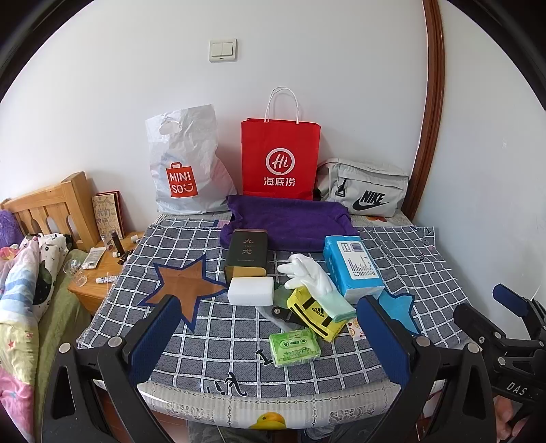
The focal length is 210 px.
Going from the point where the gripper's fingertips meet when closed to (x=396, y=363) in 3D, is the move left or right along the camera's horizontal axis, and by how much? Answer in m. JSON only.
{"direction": "right", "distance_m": 0.051}

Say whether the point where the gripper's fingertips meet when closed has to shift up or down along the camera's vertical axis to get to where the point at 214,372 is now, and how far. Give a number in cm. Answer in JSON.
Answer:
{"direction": "down", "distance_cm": 17.5}

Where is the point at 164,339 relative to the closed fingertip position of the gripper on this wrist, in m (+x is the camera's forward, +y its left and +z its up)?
(-0.047, 0.050, -0.015)

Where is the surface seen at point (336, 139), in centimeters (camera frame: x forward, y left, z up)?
(66.6, -24.1, 34.9)

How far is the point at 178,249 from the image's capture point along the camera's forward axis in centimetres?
49.3

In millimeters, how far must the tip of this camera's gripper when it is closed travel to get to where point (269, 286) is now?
244

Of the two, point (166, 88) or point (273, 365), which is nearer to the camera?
point (273, 365)

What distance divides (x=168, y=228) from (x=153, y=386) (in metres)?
0.422

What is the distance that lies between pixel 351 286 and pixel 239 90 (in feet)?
2.119

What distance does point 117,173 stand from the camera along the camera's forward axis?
0.676 meters

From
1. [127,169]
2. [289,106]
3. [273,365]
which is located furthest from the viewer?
[127,169]

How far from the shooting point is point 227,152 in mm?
677

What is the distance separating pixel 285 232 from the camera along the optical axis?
0.569 metres

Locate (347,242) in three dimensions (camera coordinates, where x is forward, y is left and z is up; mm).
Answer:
(455, -176, -13)

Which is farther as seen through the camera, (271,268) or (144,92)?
(144,92)

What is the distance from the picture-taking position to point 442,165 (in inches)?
22.96

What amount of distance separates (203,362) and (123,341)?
274mm

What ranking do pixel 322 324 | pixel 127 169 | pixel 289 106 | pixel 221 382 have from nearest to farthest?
1. pixel 221 382
2. pixel 322 324
3. pixel 289 106
4. pixel 127 169

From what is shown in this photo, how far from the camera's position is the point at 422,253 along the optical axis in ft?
1.743

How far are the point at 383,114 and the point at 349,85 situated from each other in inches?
6.69

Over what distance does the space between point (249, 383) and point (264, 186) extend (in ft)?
1.763

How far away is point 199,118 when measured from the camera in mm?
433

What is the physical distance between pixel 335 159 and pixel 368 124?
0.228m

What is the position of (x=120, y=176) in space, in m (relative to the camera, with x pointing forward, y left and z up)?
(0.683, 0.617, 0.253)

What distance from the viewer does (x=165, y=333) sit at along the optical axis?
84 mm

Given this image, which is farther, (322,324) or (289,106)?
(289,106)

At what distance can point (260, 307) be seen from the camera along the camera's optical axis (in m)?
0.372
